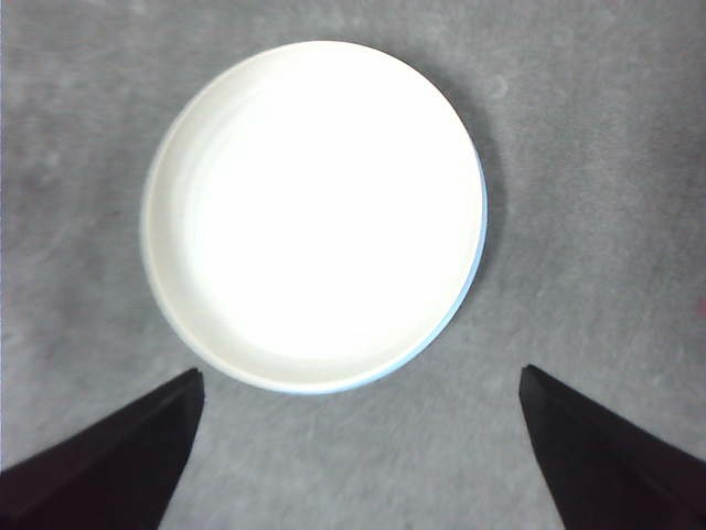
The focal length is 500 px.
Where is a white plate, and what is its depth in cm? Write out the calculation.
Location: (314, 209)
Opposite edges: (313, 42), (313, 392)
Apparent size = 392 - 42 = 350 px
Real size ~ 21.6 cm
Depth = focal length * real size / apparent size = 500 * 21.6 / 350 = 30.9 cm
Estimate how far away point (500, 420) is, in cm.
27.2
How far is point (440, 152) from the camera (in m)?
0.296
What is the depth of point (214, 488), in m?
0.307
